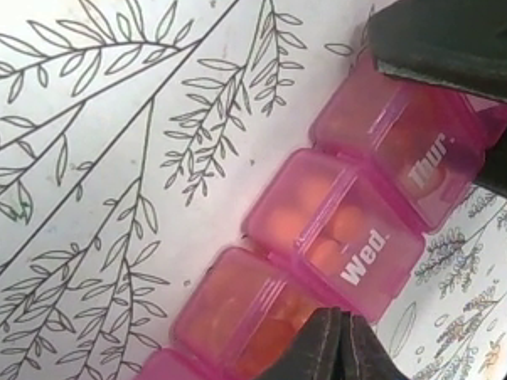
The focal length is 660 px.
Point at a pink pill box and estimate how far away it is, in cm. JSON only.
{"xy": [320, 219], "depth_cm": 14.7}
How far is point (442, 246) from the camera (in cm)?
21.8
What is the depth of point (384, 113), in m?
0.151
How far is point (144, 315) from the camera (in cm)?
14.6
